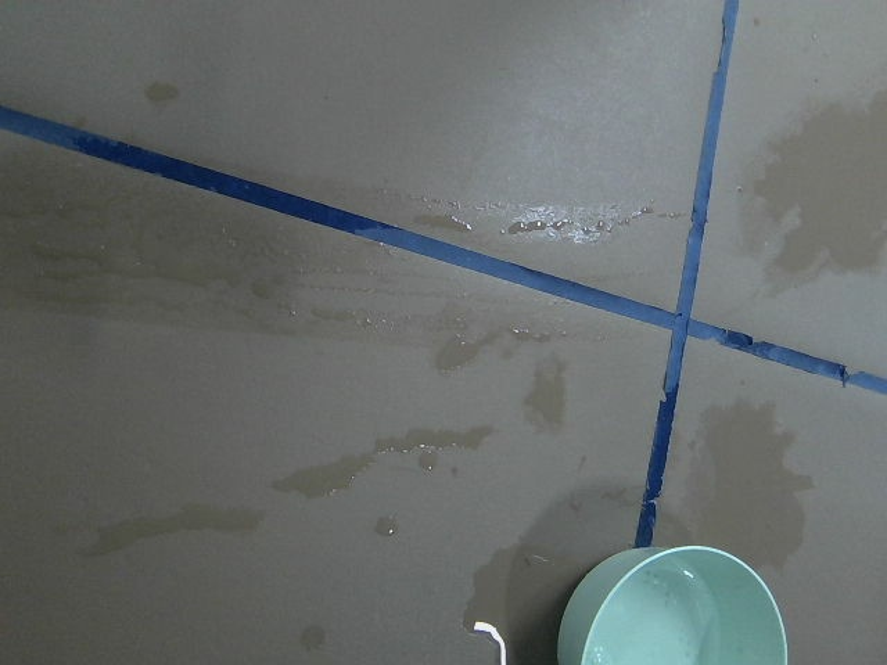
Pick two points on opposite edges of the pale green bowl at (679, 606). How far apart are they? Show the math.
Physical size ~ 10.5 cm
Edges: (568, 605), (775, 605)
Size in the image = 775 - 568 = 207 px
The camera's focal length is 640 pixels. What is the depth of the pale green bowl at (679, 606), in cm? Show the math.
Distance = focal length * physical size / size in the image = 640 * 10.5 / 207 = 32.5 cm
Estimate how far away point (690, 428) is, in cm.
37.0
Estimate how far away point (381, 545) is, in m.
0.313
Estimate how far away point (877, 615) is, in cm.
40.1
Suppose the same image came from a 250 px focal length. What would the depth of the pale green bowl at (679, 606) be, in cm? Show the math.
Distance = focal length * physical size / size in the image = 250 * 10.5 / 207 = 12.7 cm
